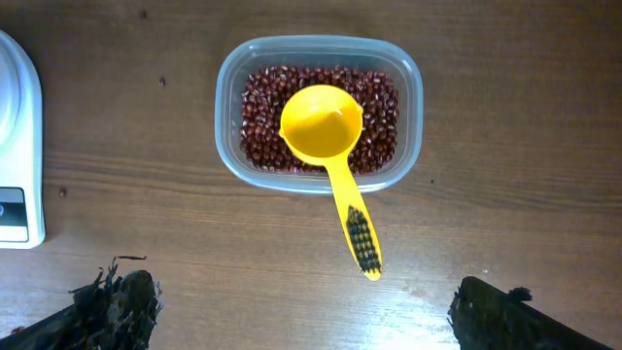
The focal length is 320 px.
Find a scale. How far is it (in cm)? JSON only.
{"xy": [22, 227], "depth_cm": 30.6}
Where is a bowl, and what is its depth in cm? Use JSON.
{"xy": [363, 53], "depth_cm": 24.8}
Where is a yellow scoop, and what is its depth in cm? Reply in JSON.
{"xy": [321, 130], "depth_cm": 25.6}
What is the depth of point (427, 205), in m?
0.32
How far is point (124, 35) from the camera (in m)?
0.32
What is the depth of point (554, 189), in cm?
31.3
